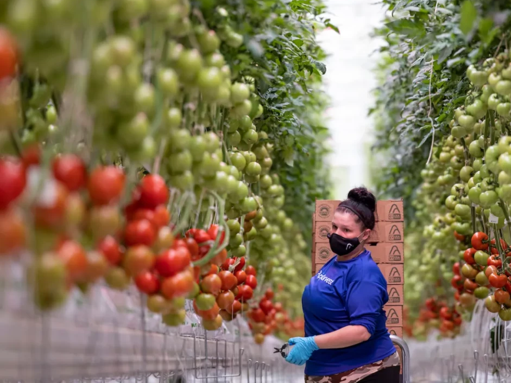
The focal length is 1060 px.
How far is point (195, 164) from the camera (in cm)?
317.9
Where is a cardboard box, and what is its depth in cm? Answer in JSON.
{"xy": [373, 237], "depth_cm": 490.9}
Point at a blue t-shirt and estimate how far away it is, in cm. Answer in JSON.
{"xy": [345, 309], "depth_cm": 413.0}
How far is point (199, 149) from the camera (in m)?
3.129
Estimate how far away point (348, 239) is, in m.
4.191
